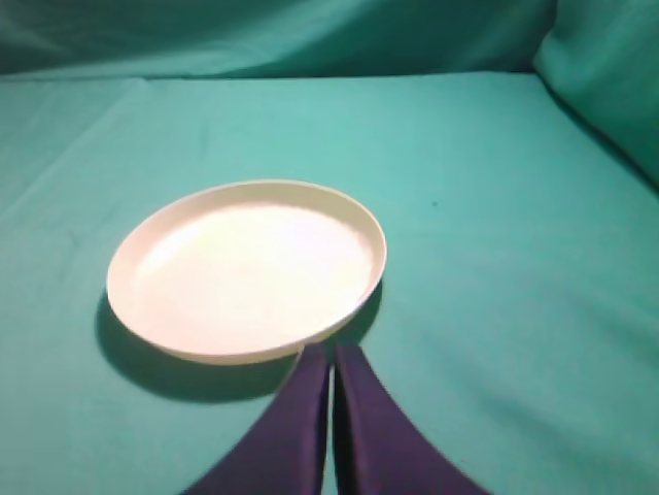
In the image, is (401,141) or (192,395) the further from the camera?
(401,141)

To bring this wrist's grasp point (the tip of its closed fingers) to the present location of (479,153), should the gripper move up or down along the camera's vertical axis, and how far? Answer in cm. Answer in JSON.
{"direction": "up", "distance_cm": 9.7}

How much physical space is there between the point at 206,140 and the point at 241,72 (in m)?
0.194

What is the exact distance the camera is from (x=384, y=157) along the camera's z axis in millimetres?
487

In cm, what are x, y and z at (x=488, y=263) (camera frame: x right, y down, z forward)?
(11.1, 2.4, 35.8)

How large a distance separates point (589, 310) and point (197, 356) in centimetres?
23.8

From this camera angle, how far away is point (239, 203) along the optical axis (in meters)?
0.413

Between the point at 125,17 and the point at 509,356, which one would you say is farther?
the point at 125,17

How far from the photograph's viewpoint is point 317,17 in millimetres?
649

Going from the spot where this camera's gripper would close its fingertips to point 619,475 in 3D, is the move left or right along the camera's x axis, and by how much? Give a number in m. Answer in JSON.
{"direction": "right", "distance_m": 0.135}

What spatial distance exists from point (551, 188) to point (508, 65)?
11.61 inches

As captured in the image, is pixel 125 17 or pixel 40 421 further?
pixel 125 17

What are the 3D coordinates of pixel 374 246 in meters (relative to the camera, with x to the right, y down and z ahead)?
(0.030, 0.013, 0.351)

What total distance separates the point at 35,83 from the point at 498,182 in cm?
62.8

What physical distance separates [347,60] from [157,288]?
1.468ft

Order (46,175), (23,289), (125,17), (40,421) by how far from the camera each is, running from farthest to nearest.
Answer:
(125,17) → (46,175) → (23,289) → (40,421)

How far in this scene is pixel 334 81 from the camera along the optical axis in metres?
0.641

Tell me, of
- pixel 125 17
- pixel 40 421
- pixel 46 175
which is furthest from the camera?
pixel 125 17

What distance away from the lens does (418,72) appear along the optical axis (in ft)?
2.229

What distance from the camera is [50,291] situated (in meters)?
0.352

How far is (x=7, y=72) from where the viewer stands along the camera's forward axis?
2.389 feet

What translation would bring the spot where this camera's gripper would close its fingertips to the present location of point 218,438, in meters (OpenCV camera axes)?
(-0.056, 0.081, 0.136)

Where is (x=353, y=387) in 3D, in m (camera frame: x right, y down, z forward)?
(0.004, 0.028, 0.089)

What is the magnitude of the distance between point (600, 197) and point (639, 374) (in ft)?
0.582

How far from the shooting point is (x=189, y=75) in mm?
689

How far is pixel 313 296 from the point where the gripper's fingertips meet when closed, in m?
0.212

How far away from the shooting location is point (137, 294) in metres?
0.331
